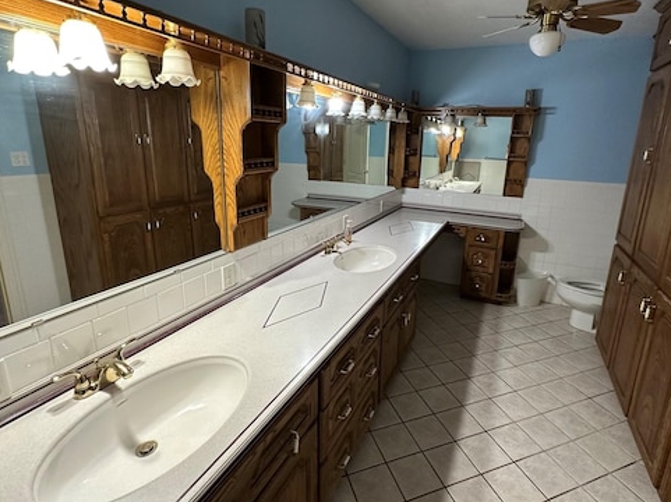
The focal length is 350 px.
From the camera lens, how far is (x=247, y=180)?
1577 mm

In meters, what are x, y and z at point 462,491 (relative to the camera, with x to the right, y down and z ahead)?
(0.59, 1.09, 1.68)

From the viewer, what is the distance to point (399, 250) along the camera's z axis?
2.29 meters

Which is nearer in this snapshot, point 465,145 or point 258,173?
point 258,173

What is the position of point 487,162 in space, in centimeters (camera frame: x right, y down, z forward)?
(150, -88, 330)

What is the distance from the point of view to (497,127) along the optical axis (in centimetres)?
315

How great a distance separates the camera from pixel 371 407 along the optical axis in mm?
1914

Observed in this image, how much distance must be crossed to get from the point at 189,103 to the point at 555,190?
10.4ft

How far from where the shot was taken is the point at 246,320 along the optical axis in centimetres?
145

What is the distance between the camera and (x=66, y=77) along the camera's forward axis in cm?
99

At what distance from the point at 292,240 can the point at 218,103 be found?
33.4 inches

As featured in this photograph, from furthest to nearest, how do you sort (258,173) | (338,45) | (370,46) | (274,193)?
(370,46) > (338,45) > (274,193) > (258,173)

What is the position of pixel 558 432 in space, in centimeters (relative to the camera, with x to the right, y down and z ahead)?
(124, 100, 197)

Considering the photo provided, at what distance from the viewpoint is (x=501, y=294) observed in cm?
335

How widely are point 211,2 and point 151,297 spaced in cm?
115

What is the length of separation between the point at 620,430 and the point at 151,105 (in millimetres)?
2811

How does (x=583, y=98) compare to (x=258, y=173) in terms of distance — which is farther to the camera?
(x=583, y=98)

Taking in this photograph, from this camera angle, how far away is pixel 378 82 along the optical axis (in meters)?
2.85

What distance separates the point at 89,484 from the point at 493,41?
3.74 metres

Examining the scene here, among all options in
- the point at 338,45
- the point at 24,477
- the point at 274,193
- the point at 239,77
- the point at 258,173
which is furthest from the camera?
the point at 338,45

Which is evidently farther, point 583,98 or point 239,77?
point 583,98

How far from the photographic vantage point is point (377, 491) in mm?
1681

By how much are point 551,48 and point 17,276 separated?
2285 millimetres
